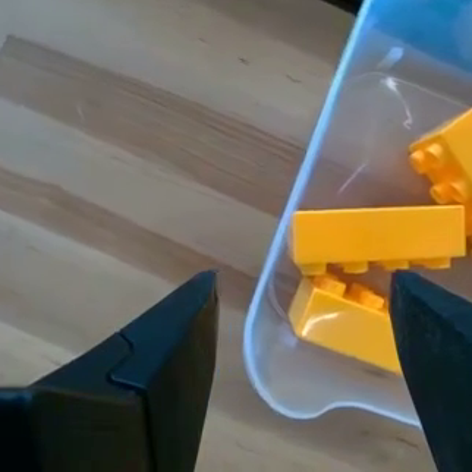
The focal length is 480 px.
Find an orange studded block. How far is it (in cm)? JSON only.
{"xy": [337, 315], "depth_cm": 17.7}
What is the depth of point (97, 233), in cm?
20.3
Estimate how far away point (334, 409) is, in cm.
21.1
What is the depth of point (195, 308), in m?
0.09
